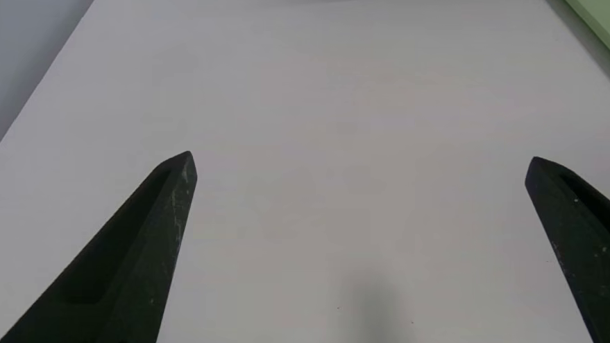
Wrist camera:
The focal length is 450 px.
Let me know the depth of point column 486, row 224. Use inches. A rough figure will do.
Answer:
Close to 8 inches.
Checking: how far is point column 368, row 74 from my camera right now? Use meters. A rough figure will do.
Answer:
About 0.31 meters.
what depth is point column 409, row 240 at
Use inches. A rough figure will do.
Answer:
About 8 inches from the camera.
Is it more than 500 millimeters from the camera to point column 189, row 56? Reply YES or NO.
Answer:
NO
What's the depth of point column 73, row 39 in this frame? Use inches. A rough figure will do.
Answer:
Around 16 inches.
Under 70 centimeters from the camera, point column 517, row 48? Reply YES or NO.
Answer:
YES
